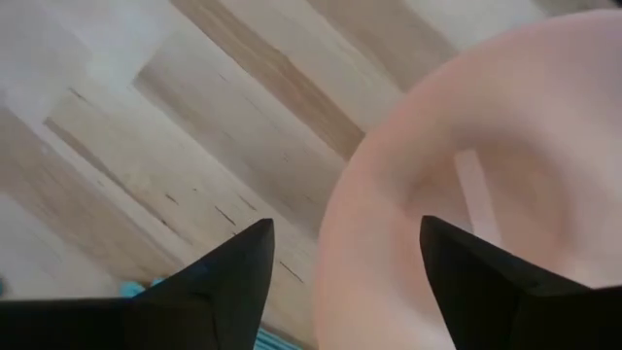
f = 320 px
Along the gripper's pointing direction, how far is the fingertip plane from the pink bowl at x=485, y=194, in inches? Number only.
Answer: 2.2
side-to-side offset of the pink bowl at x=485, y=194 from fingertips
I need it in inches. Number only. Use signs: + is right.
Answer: 3.0
